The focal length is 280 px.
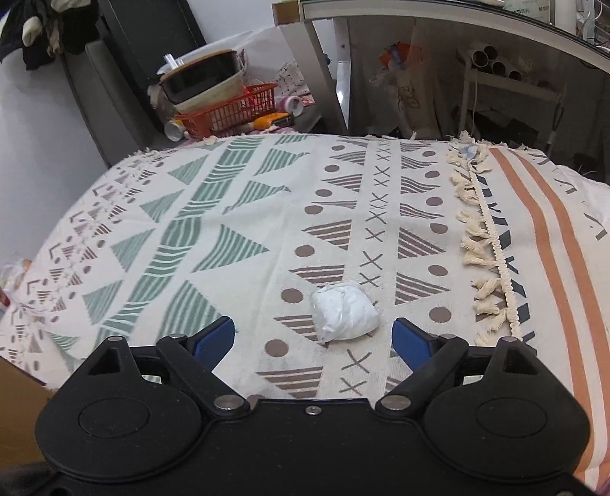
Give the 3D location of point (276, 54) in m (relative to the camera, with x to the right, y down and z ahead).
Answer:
(-0.104, -0.560, 0.668)

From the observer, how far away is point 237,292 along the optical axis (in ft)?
0.770

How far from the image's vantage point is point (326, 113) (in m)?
0.562

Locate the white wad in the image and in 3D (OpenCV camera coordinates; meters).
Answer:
[343,311], at (0.020, 0.041, 0.189)

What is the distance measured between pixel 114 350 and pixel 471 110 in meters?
0.795

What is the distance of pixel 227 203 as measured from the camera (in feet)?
1.083

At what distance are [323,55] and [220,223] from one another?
334 millimetres

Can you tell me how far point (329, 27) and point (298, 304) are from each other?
777 millimetres

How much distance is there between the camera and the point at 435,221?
0.851ft

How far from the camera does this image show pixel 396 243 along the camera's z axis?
251 mm

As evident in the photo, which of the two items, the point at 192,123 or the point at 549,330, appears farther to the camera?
the point at 192,123

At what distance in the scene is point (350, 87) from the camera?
0.684 meters

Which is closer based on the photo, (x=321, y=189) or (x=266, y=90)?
(x=321, y=189)

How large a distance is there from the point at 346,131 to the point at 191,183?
39.7cm

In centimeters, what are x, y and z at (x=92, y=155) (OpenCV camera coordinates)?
(-123.2, -53.0, 116.5)

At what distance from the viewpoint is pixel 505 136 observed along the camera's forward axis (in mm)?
633

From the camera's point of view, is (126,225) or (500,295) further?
(126,225)

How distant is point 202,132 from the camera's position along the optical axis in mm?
472

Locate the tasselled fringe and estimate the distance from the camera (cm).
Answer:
(484, 244), 23.2 cm
